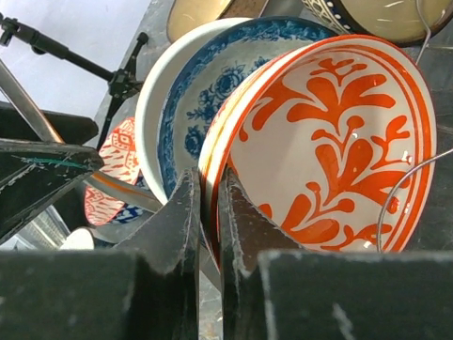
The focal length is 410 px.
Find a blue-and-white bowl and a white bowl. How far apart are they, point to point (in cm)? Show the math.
Blue-and-white bowl: pixel (257, 39), depth ~ 19.1 cm
White bowl: pixel (158, 82), depth ~ 19.8 cm
Gap across the image ~ 5.1 cm
Depth gap = 19.8 - 19.1 = 0.7 cm
Straight-line distance = sqrt(gap across the image**2 + depth gap**2) = sqrt(5.1**2 + 0.7**2) = 5.1 cm
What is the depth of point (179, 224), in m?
0.092
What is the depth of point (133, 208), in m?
0.379
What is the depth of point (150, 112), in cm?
19.8
